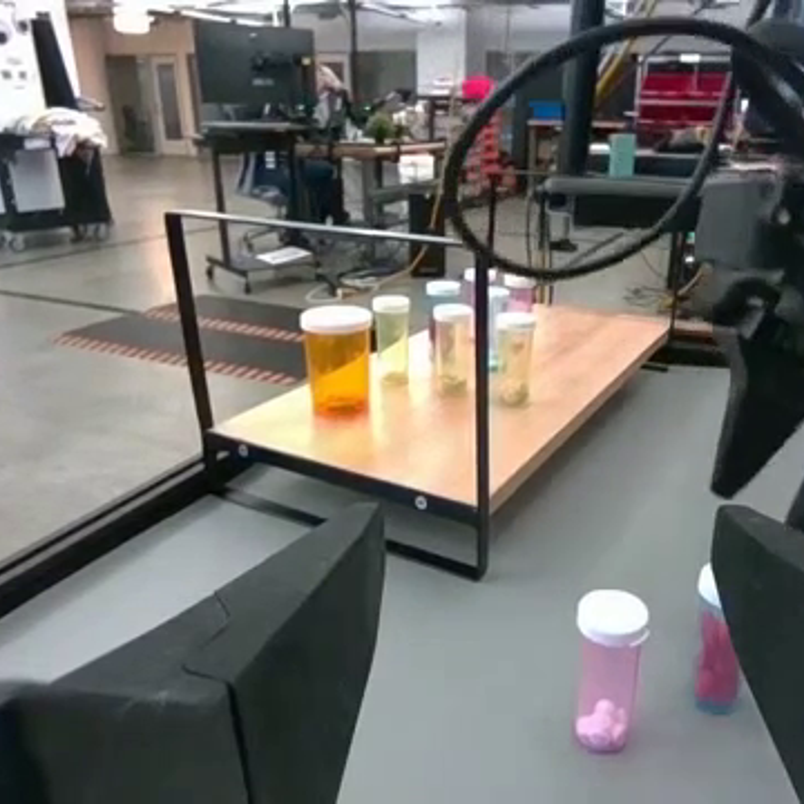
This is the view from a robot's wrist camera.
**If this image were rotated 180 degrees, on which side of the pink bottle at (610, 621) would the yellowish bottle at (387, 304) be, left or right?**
right

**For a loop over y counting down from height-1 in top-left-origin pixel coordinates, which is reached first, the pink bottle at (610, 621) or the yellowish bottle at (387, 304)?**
the pink bottle

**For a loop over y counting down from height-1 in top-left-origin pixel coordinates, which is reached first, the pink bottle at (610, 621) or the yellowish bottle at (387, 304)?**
the pink bottle

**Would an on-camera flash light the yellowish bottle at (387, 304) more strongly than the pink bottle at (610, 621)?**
no

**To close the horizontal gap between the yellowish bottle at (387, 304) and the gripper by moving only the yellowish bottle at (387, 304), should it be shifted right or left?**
right

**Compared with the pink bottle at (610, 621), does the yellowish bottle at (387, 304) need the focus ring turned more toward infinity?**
yes

